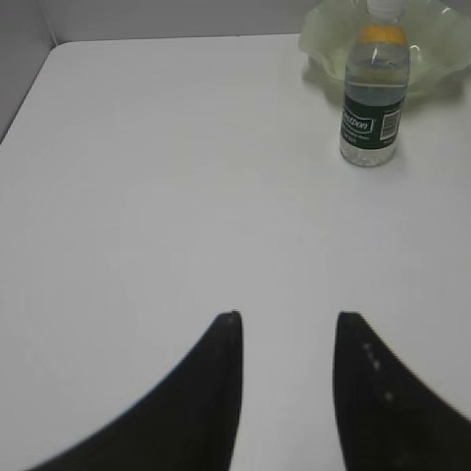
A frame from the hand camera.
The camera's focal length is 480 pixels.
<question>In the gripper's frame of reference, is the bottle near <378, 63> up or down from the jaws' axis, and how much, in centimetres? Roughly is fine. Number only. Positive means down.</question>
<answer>-5</answer>
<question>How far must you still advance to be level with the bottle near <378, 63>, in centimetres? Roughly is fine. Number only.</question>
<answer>34</answer>
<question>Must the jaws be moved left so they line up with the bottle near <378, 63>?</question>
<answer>No</answer>
